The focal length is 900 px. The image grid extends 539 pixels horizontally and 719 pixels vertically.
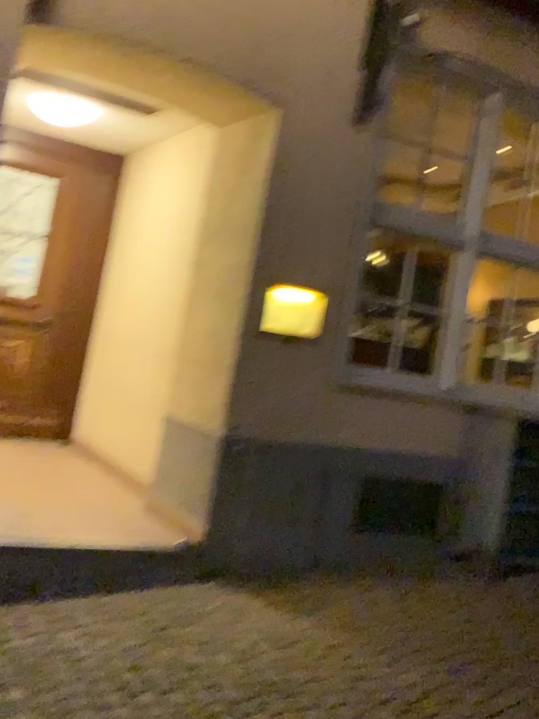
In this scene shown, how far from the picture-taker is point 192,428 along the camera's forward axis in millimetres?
4819

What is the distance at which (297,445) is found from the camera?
4952 millimetres

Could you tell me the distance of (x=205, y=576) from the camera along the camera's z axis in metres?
4.73

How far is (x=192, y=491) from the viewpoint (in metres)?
4.85

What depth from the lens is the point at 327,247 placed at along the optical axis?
4878mm

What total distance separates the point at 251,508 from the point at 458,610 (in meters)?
1.20

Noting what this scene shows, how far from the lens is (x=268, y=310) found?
4866 mm

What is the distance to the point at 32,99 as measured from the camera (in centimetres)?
486

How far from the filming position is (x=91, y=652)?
11.6 feet

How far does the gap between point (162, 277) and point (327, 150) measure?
3.73 feet

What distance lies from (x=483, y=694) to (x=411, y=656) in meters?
0.39

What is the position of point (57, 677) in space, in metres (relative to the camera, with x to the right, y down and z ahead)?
(-0.74, 1.11, 3.32)

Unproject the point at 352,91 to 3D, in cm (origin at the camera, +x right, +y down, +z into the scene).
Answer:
(46, -148, 485)

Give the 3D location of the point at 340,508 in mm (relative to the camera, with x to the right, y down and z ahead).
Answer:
(389, 815, 4993)

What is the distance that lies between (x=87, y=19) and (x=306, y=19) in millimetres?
1183

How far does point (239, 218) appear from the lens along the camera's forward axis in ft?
15.9
